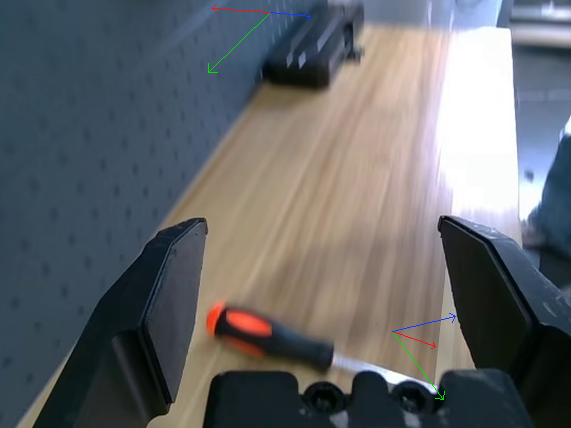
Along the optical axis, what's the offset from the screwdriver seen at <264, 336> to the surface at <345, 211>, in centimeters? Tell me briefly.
by 8.7 cm

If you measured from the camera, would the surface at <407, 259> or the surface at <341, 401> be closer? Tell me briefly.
the surface at <341, 401>

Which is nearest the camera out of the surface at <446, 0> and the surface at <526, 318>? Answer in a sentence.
The nearer one is the surface at <526, 318>.

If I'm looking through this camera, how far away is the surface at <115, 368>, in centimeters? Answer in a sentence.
I'd estimate 7.7 cm.

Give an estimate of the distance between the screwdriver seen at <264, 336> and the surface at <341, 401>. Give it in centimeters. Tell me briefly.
Approximately 20.7 cm.

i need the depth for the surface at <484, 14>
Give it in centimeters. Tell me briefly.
Roughly 88.9 cm from the viewpoint.

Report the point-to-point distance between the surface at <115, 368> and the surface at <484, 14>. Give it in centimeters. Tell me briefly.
104.8 cm or so.

